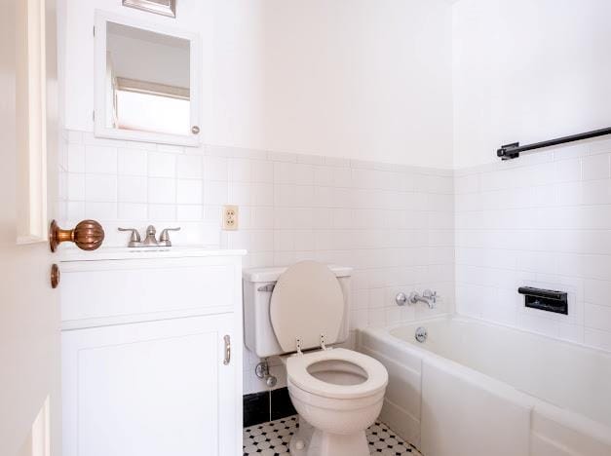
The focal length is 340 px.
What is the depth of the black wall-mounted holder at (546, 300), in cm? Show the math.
Edges: (517, 291), (567, 298)
Physical size ~ 25.9 cm
Size in the image = sqrt((567 - 517)**2 + (298 - 291)**2) = 50 px
Distance from the camera = focal length * physical size / size in the image = 340 * 25.9 / 50 = 176.1 cm
